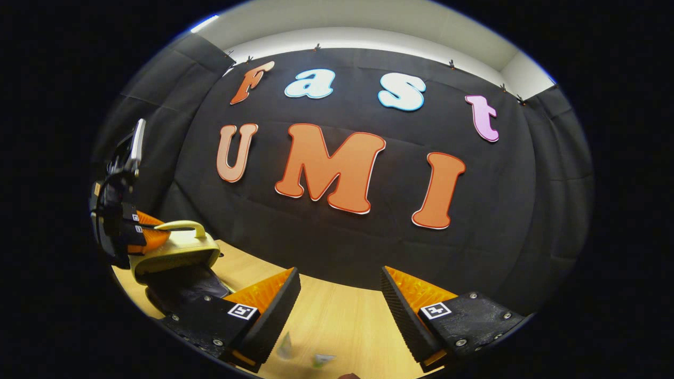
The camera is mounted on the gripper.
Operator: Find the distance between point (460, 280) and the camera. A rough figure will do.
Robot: 0.49m.
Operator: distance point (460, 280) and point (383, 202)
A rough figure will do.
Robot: 0.55m.
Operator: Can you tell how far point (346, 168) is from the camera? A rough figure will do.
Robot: 0.56m.
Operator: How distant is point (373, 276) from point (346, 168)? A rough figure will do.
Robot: 0.47m.
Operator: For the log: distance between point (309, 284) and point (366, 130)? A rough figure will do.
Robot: 0.69m.
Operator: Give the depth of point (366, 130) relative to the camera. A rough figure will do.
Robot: 0.56m.
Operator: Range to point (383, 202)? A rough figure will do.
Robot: 0.55m.
